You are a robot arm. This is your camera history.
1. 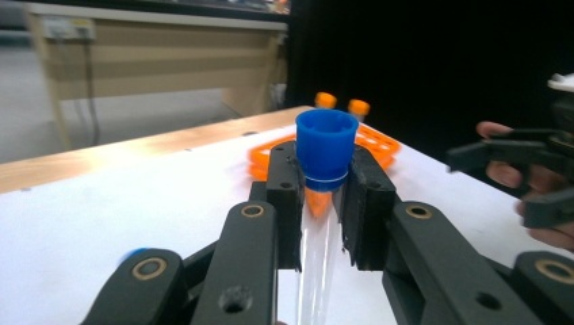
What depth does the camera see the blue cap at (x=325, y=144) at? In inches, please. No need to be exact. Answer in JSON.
{"value_in": 3}
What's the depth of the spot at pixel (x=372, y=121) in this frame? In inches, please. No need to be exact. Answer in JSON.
{"value_in": 53}
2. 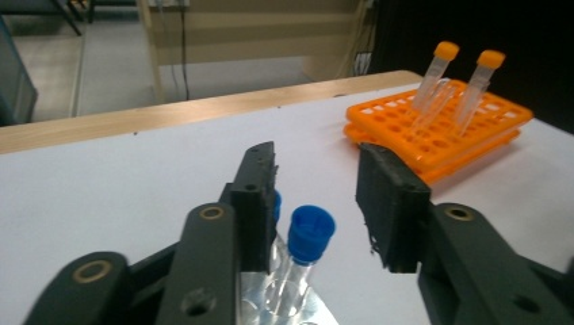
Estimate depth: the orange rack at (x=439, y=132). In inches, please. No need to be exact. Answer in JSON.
{"value_in": 13}
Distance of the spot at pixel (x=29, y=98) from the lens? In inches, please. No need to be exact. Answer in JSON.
{"value_in": 58}
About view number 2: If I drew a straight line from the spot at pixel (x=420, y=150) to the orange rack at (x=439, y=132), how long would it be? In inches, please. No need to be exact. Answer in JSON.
{"value_in": 2}
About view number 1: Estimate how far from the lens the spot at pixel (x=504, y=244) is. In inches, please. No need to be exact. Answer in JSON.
{"value_in": 15}
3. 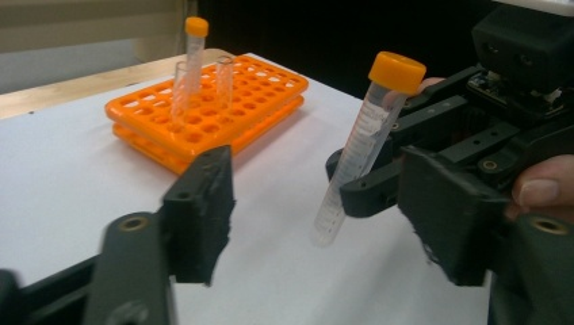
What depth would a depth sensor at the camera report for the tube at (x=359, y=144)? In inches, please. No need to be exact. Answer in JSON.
{"value_in": 5}
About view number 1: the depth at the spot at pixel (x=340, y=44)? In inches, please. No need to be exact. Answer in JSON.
{"value_in": 55}
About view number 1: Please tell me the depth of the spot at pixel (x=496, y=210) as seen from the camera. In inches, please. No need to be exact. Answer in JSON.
{"value_in": 18}
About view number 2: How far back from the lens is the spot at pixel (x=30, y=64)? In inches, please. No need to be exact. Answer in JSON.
{"value_in": 84}
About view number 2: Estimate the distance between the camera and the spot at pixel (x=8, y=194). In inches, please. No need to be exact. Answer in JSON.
{"value_in": 10}
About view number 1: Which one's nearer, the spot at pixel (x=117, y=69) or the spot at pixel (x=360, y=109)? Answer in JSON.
{"value": "spot at pixel (x=360, y=109)"}
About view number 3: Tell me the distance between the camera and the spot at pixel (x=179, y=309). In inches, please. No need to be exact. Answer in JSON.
{"value_in": 8}
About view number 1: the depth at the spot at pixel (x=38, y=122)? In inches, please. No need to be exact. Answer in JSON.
{"value_in": 69}
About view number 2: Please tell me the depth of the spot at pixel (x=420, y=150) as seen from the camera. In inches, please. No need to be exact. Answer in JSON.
{"value_in": 12}
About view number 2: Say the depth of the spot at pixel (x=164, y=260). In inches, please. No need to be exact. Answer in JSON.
{"value_in": 3}
